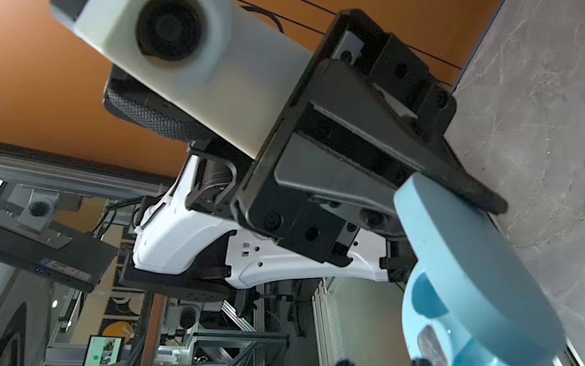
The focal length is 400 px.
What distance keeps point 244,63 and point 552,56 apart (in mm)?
462

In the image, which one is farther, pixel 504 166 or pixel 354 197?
pixel 504 166

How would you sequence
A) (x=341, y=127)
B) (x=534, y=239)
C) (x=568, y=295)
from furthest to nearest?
1. (x=534, y=239)
2. (x=568, y=295)
3. (x=341, y=127)

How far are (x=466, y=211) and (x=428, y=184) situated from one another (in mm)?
13

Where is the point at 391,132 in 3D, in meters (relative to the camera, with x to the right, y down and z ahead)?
(0.033, -0.015, 0.126)

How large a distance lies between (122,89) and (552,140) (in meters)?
0.44

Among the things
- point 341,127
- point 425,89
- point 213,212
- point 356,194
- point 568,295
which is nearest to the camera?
point 356,194

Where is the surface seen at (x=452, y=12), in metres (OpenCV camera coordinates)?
(0.270, -0.271, 0.614)

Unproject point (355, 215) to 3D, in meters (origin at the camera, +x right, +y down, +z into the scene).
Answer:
(0.028, 0.013, 0.168)

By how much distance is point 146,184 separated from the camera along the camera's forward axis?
2.555 ft

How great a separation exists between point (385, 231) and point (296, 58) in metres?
0.08

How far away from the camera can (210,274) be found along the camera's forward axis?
0.50 m

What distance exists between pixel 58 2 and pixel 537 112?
49.5 centimetres

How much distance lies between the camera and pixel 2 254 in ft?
2.04

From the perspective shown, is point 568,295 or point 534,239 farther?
point 534,239

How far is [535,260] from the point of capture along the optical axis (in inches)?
16.57

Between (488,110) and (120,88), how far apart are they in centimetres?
50.0

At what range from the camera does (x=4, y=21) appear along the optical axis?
2.047 ft

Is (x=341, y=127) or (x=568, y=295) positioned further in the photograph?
(x=568, y=295)

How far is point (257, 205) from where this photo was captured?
163 millimetres

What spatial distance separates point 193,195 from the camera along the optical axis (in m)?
0.32

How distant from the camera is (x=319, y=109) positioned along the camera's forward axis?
14.9 cm

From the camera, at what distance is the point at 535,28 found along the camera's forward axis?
0.47m
